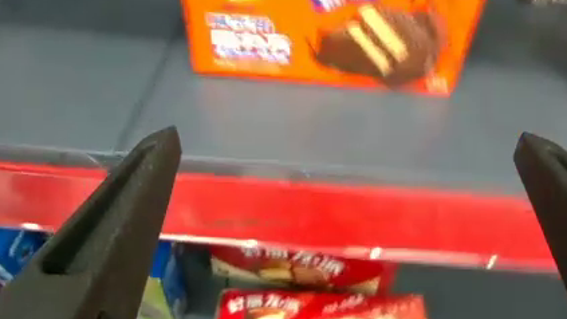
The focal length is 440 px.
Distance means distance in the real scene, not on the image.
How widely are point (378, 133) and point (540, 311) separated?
0.50m

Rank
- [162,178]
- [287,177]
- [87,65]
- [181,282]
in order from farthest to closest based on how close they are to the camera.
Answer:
1. [181,282]
2. [87,65]
3. [287,177]
4. [162,178]

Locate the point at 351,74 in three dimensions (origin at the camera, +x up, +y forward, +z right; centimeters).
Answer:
(5.8, 29.6, 4.7)

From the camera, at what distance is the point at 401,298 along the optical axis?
0.52 metres

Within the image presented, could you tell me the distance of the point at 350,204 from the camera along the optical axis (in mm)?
244

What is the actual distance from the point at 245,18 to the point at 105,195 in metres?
0.21

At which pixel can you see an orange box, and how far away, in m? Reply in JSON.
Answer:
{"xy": [327, 3], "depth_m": 0.271}

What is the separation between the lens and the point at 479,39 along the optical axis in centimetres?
34.9

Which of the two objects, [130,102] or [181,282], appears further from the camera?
[181,282]

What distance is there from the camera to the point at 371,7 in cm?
27.0

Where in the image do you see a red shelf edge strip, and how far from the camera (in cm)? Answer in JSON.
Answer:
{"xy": [337, 212], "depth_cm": 24.7}

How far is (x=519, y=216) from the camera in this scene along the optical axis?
0.24m

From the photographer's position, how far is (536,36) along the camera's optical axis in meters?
0.36

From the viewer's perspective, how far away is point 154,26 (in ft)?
1.12

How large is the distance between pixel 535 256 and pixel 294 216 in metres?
0.15

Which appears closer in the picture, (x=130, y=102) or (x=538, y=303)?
(x=130, y=102)

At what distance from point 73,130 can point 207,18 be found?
0.10m

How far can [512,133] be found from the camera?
0.894 feet

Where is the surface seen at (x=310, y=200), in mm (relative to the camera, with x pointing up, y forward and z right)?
(-23, 244, 15)
